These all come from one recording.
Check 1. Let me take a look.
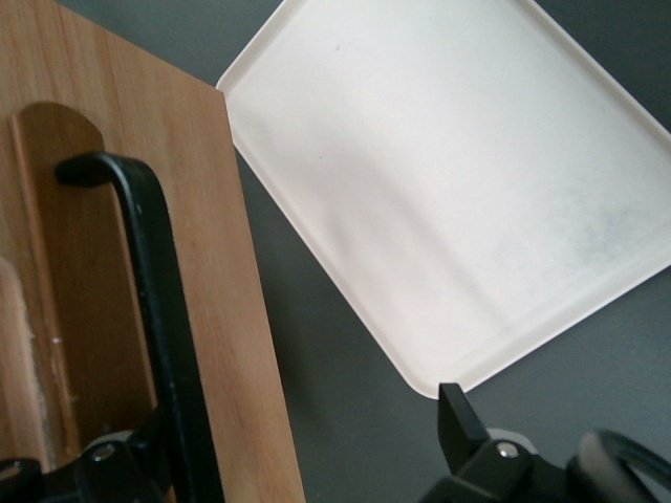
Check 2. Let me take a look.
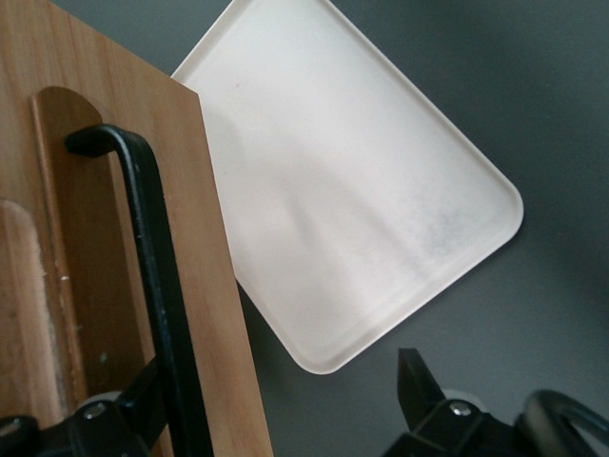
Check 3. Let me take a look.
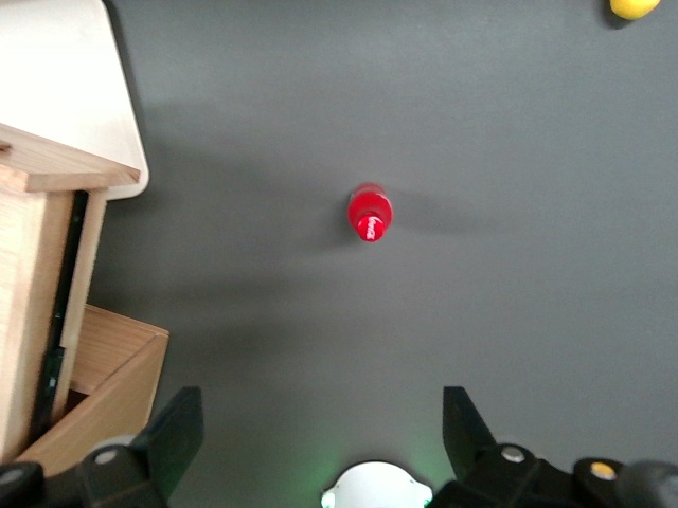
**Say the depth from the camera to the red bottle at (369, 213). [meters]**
0.407 metres

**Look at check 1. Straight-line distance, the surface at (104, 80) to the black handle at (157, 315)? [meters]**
0.112 metres

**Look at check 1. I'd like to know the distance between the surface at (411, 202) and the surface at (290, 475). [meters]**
0.237 metres

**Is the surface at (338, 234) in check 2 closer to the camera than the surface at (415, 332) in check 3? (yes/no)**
yes

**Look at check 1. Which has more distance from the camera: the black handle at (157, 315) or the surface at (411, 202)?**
the surface at (411, 202)

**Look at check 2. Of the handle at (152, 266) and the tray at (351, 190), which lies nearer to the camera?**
the handle

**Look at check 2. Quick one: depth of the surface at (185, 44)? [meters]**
0.444 metres

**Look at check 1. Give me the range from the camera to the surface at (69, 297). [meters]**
0.130 metres

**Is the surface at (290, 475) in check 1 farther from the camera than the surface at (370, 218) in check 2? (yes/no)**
no

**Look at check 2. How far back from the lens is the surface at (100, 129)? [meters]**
0.138 metres

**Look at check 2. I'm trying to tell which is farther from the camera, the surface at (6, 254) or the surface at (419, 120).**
the surface at (419, 120)

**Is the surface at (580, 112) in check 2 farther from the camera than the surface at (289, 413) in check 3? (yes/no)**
no

